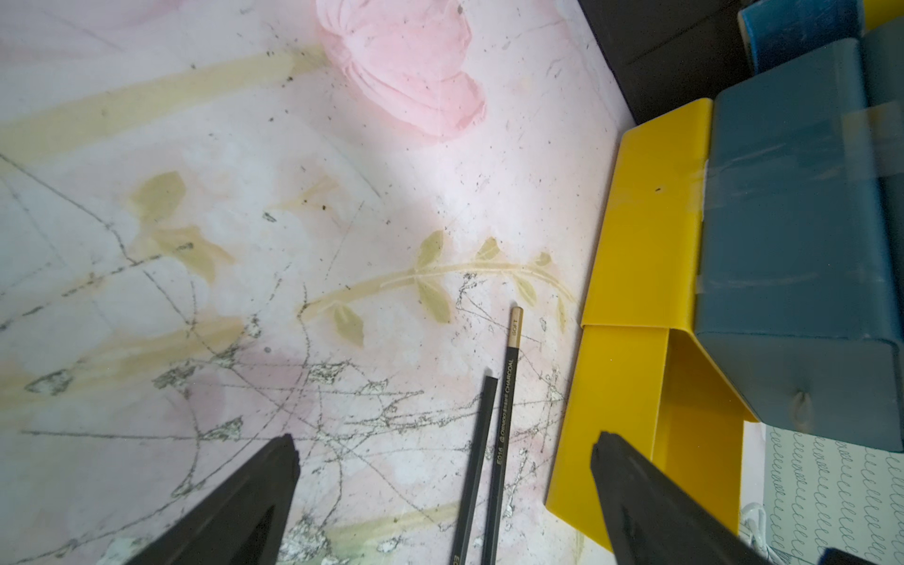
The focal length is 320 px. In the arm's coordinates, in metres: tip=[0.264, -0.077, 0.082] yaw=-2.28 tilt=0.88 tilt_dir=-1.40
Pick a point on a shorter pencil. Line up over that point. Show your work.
Shorter pencil: at (488, 397)
Where the gripper would land: (358, 411)
Gap right in the picture ≈ 0.079 m
Gap up in the picture ≈ -0.002 m
Picture right, in the arm's axes = (cos(yaw), sin(yaw)) = (cos(-2.28), sin(-2.28)) = (-0.651, -0.759)
Picture up, in the arm's axes = (-sin(yaw), cos(yaw)) = (0.759, -0.651)
Move = gap right × picture right + gap up × picture up = 0.079 × (-0.651, -0.759) + (-0.002) × (0.759, -0.651) = (-0.053, -0.059) m
Target = tip + move = (0.264, -0.077) + (-0.053, -0.059) = (0.211, -0.136) m
Length of the move = √((-0.053)² + (-0.059)²) = 0.079 m
Already lined up (within 0.02 m)? 0.079 ≥ 0.02, so no
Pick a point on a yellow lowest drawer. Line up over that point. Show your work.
Yellow lowest drawer: at (651, 391)
Where the gripper would land: (358, 411)
Gap right in the picture ≈ 0.164 m
Gap up in the picture ≈ 0.000 m
Picture right, in the arm's axes = (cos(yaw), sin(yaw)) = (cos(-2.28), sin(-2.28)) = (-0.651, -0.759)
Picture up, in the arm's axes = (-sin(yaw), cos(yaw)) = (0.759, -0.651)
Move = gap right × picture right + gap up × picture up = 0.164 × (-0.651, -0.759) + 0.000 × (0.759, -0.651) = (-0.107, -0.124) m
Target = tip + move = (0.264, -0.077) + (-0.107, -0.124) = (0.157, -0.201) m
Length of the move = √((-0.107)² + (-0.124)²) = 0.164 m
Already lined up (within 0.02 m)? 0.164 ≥ 0.02, so no
